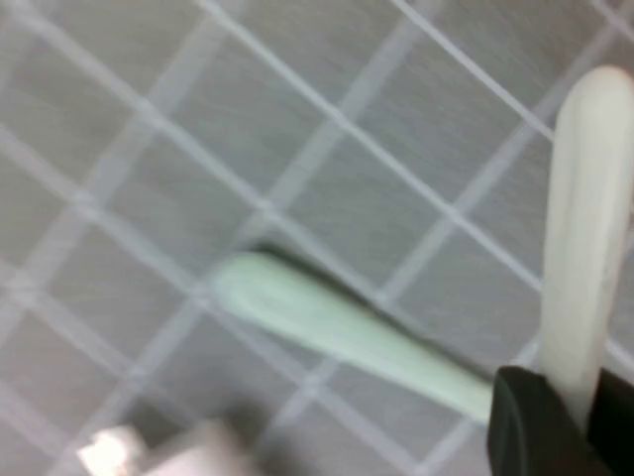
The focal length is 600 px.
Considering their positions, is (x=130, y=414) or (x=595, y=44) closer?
(x=595, y=44)

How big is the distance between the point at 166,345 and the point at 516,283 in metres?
0.127

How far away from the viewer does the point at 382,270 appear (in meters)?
0.211

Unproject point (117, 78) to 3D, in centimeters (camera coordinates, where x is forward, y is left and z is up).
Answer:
(21.1, 6.9, 6.0)

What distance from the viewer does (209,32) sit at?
206 millimetres

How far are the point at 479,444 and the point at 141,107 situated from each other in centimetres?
16.9

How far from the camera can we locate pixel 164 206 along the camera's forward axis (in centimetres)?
21.6

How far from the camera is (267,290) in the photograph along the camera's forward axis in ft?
0.698

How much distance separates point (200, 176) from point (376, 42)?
0.076 m

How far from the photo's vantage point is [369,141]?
0.208 meters

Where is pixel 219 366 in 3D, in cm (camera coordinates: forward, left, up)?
(22.1, 3.5, -4.2)

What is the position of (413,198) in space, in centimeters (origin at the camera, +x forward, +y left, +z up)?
(20.9, -3.4, 1.8)

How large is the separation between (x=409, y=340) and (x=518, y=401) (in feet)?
0.370

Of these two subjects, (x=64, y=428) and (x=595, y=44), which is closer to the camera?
(x=595, y=44)

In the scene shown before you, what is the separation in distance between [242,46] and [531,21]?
96mm

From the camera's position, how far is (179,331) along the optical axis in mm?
221

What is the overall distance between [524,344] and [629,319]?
3.6 centimetres

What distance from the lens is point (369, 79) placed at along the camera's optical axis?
0.672 feet

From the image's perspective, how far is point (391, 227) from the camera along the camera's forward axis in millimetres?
210

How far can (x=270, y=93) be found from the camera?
20.8cm
